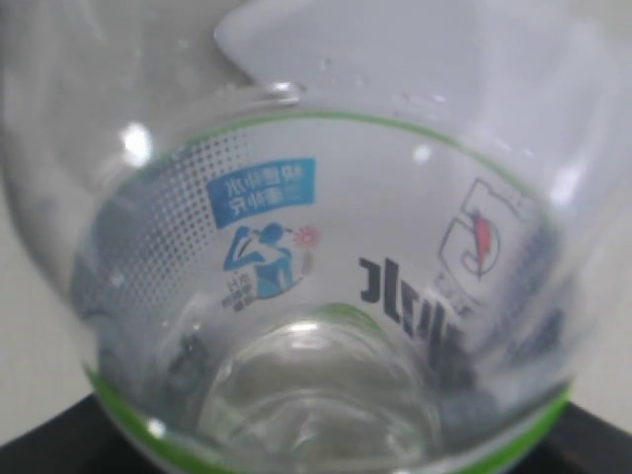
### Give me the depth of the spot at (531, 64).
approx. 311 millimetres

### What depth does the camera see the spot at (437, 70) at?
approx. 307 millimetres

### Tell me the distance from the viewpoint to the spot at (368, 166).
approx. 265 millimetres

